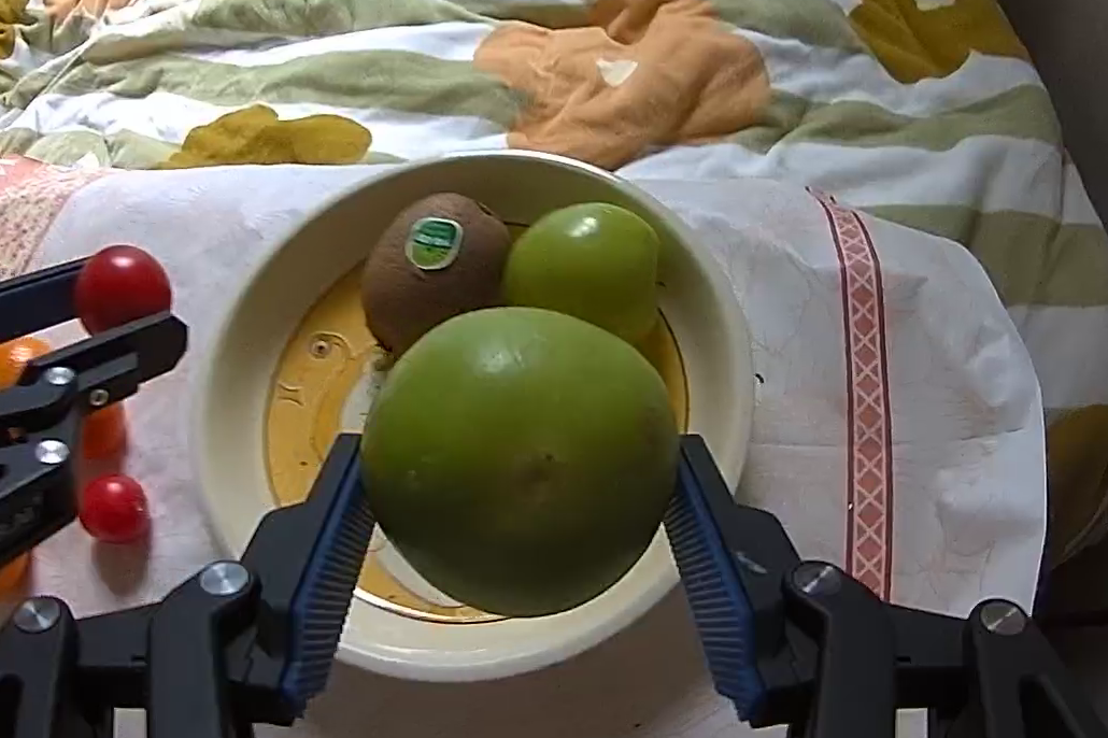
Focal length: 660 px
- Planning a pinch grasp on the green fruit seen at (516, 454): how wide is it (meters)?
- Approx. 0.046 m
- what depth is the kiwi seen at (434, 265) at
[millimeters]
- Approx. 228 mm
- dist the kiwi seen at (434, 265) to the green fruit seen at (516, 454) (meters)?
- Approx. 0.150 m
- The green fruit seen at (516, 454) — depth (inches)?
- Approx. 3.3 in
